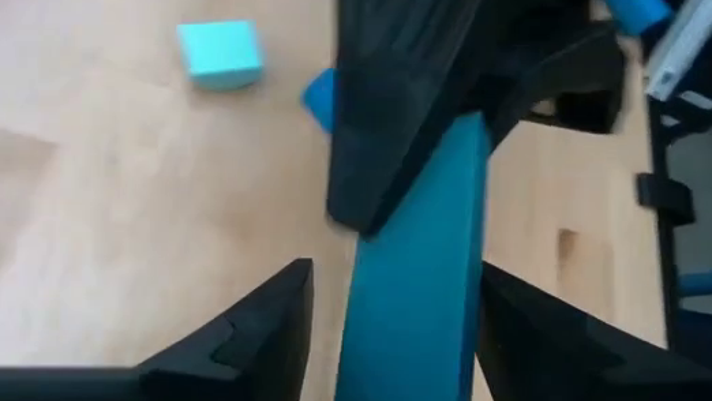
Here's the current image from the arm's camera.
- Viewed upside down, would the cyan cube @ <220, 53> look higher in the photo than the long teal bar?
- No.
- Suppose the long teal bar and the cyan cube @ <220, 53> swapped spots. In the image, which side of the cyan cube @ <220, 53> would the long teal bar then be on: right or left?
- Left.
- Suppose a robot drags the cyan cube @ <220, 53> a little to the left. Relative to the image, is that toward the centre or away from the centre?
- Away from the centre.
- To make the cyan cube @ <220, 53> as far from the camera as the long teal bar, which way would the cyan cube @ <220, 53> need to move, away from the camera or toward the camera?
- Toward the camera.
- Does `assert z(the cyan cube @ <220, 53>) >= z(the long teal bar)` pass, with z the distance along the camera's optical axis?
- Yes.
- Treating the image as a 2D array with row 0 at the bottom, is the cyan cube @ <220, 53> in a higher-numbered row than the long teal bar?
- Yes.
